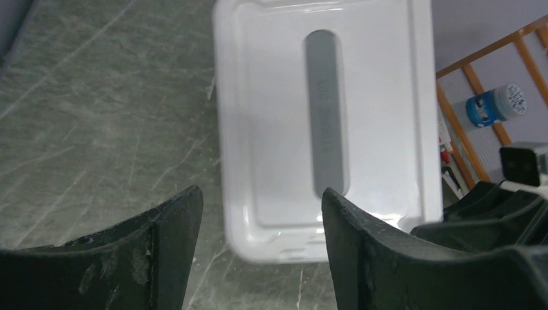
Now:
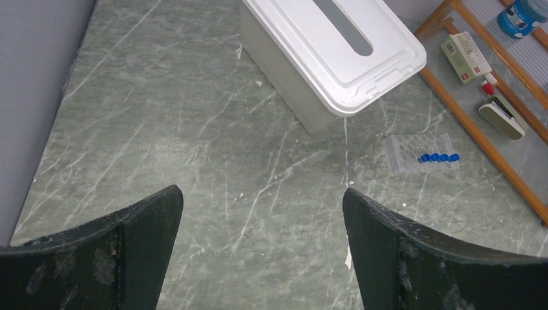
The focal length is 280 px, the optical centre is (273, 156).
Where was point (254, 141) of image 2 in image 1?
[214, 198]
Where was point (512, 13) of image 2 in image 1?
[480, 105]
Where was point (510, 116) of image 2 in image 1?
[458, 188]
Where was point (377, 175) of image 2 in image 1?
hidden
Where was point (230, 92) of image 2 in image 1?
[194, 139]
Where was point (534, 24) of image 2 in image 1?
[495, 120]
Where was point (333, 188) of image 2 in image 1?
hidden
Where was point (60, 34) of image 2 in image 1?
out of view
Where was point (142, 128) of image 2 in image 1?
[84, 176]
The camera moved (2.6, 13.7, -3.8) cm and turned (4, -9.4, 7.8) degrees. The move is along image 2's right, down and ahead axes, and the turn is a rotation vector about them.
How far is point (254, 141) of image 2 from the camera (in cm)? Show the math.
Match in image 1: (214, 198)
Lens distortion: small
With the camera's turn undone = (214, 198) rotated by (-4, 9.4, -7.8) degrees = (268, 222)
Disparity in y = 222 - 141 = 81 px
Pixels from centre = 222 - 156 = 66 px
Depth = (focal length * move down - pixels from centre * move ahead) / disparity = (280 * 13.7 - 66 * (-3.8)) / 81 = (3836 - (-250.8)) / 81 = 4086.8 / 81 = 50.5 cm
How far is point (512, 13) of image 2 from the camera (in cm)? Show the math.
Match in image 1: (480, 105)
Lens distortion: small
With the camera's turn undone = (480, 105) rotated by (-4, 9.4, -7.8) degrees = (548, 84)
Disparity in y = 84 - 13 = 71 px
Pixels from centre = 84 - 156 = -72 px
Depth = (focal length * move down - pixels from centre * move ahead) / disparity = (280 * 13.7 - (-72) * (-3.8)) / 71 = (3836 - 273.6) / 71 = 3562.4 / 71 = 50.2 cm
